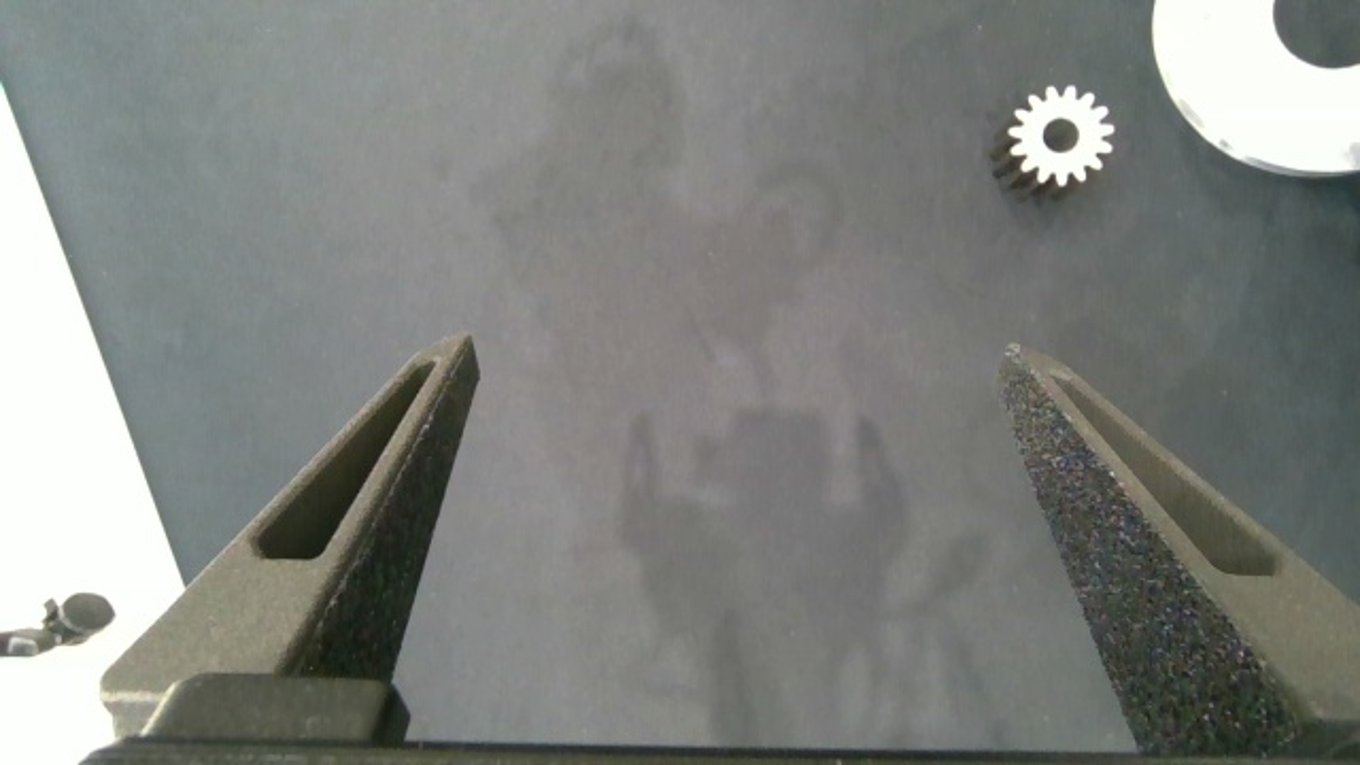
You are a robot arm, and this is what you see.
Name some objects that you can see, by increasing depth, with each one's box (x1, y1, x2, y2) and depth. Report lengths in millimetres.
black plastic part: [142, 674, 410, 746], 59 mm
white gear: [1007, 85, 1114, 187], 288 mm
white ring: [1152, 0, 1360, 176], 299 mm

